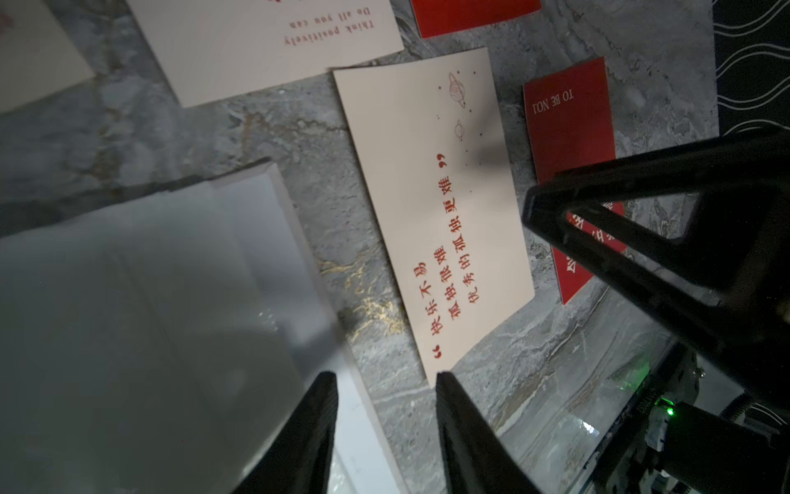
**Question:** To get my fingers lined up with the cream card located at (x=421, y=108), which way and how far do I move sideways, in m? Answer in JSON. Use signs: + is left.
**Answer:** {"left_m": -0.015}

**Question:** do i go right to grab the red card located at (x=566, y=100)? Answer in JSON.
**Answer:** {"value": true}

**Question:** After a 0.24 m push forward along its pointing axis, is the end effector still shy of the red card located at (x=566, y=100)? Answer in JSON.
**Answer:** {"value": false}

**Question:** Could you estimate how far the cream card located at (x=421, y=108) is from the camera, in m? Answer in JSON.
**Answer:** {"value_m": 0.133}

